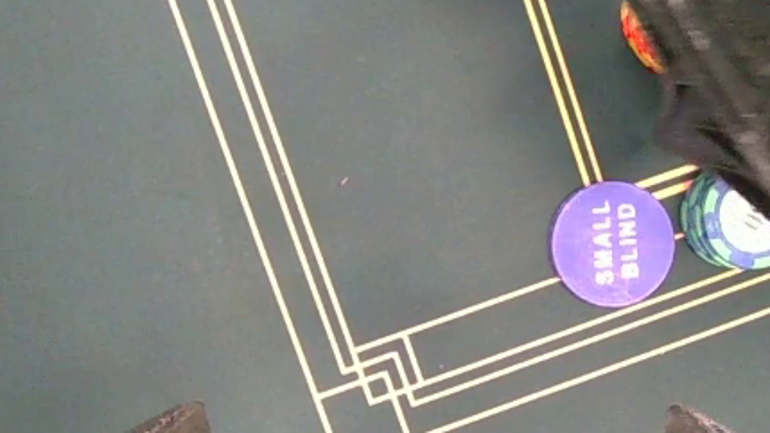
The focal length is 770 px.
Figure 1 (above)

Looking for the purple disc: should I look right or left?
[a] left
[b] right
b
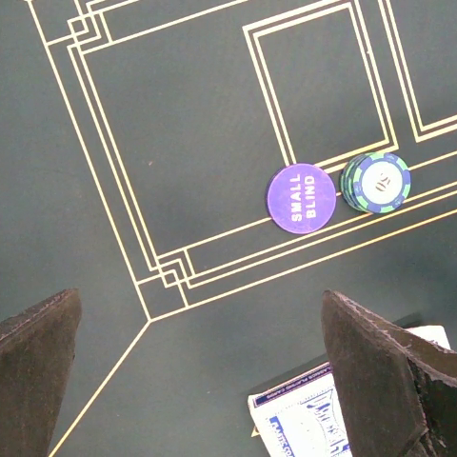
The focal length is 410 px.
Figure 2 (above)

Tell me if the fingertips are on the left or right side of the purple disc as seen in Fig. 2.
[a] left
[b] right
a
